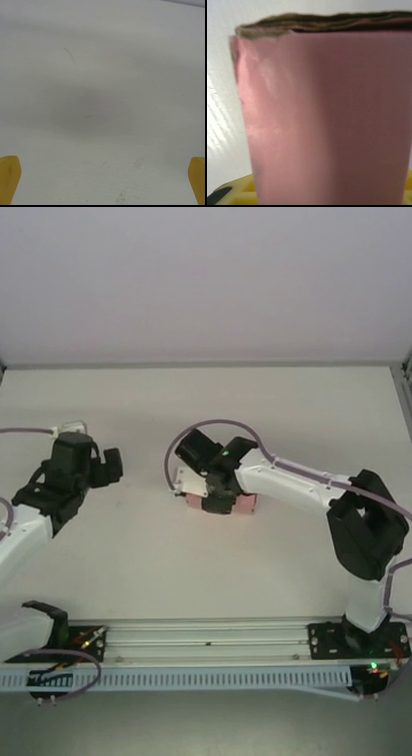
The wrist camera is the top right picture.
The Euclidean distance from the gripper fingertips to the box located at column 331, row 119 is 5.3 centimeters.
